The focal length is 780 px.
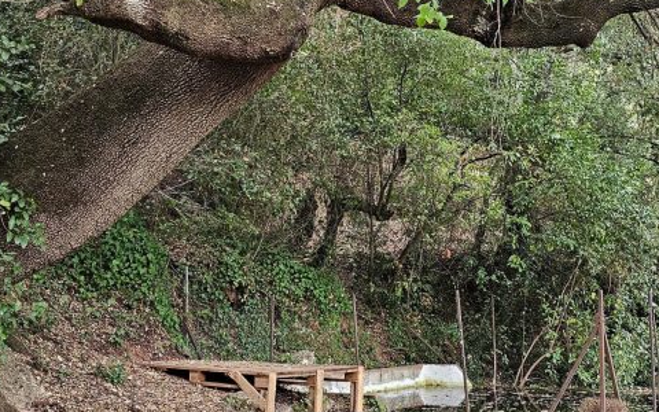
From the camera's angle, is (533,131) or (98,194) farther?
(533,131)

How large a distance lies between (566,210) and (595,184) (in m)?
0.62

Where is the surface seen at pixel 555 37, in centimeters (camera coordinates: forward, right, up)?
(599, 177, 132)

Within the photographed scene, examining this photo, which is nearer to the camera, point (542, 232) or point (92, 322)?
point (92, 322)

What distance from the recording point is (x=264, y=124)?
8.38 m

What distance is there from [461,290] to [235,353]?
4.26 meters

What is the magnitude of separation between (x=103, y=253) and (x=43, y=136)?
332 centimetres

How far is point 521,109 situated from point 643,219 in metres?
2.10

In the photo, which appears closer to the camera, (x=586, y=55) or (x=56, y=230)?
(x=56, y=230)

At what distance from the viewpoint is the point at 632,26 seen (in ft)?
30.2

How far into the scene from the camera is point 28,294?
20.3ft

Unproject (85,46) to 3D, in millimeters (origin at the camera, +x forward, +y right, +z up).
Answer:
(6742, -2043, 1351)

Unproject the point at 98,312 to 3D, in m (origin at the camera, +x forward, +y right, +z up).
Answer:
(7.51, -2.15, -1.00)

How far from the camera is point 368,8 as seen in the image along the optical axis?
19.2 feet

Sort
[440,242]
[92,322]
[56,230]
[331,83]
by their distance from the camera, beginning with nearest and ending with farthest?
1. [56,230]
2. [92,322]
3. [331,83]
4. [440,242]

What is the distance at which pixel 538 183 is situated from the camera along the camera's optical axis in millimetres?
9502

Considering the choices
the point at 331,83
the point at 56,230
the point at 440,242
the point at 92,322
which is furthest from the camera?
the point at 440,242

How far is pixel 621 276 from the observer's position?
32.0ft

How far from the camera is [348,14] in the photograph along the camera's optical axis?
9005 mm

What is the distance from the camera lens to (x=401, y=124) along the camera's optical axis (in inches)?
347

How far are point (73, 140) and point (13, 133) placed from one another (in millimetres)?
492

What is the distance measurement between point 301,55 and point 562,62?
3.52 meters

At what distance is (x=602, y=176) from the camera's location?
939 centimetres
